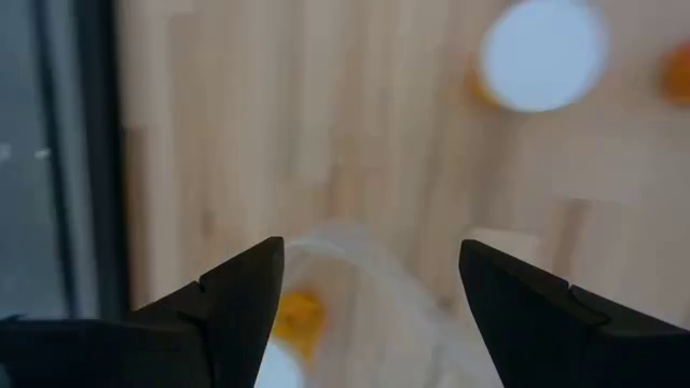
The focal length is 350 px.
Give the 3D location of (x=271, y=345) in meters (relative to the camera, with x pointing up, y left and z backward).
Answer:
(-0.075, 0.039, -0.176)

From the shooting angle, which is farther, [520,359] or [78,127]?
[78,127]

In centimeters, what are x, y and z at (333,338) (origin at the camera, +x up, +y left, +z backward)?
(-10.2, 1.0, -25.2)

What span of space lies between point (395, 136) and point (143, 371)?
0.625ft

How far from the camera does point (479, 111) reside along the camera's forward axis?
0.674 ft

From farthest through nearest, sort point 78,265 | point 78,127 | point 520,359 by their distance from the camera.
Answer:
point 78,265 > point 78,127 > point 520,359

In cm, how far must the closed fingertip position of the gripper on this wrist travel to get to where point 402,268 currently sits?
12.9

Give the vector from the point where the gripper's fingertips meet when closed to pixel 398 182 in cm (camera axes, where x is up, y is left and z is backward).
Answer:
(2.9, -2.2, -11.2)

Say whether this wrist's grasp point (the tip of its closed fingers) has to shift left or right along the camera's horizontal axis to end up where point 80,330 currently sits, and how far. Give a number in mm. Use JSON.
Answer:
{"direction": "left", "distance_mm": 38}

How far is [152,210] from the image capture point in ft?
0.836

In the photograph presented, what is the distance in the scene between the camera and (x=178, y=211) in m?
0.251

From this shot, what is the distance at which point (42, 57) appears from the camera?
0.796 ft

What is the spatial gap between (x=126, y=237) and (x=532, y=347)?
27.9cm

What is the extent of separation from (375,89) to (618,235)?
0.556 feet

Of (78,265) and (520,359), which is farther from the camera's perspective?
(78,265)

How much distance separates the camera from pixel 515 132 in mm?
204

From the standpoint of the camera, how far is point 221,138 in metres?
0.235

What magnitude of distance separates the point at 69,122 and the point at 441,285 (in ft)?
0.927

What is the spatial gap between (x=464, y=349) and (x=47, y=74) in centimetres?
34.8

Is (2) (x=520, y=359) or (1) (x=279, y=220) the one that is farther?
(1) (x=279, y=220)

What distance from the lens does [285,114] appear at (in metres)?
0.225

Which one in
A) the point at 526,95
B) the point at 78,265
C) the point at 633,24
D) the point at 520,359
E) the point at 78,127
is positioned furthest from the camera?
the point at 78,265

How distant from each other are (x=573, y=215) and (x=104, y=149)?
12.33 inches

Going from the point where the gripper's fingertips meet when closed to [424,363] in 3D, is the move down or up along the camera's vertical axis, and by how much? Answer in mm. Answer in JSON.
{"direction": "down", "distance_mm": 97}

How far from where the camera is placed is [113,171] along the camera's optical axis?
0.822ft

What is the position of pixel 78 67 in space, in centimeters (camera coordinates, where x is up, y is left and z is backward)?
(8.9, 18.4, -23.6)

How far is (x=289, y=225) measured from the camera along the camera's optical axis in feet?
0.785
